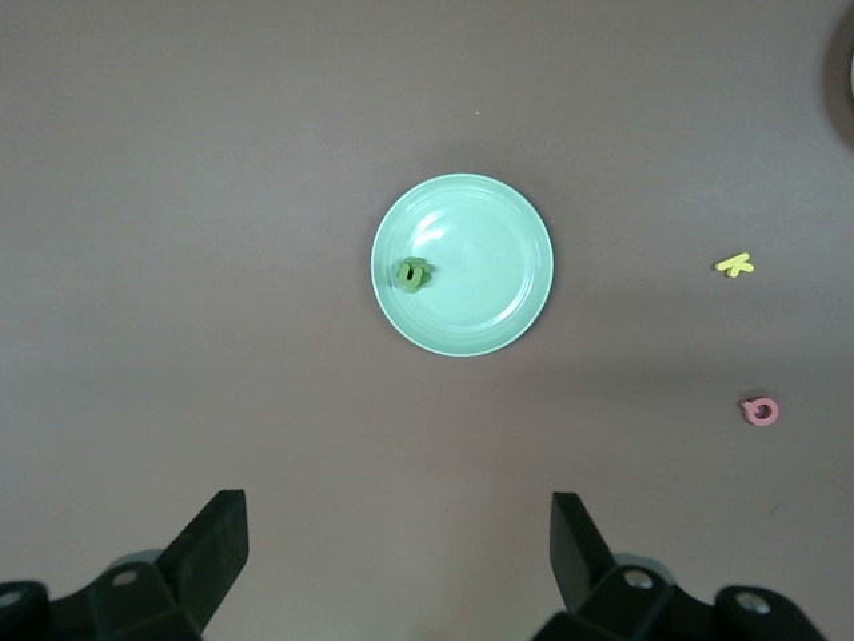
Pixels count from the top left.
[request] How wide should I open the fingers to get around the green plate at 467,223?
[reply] 19.8 centimetres
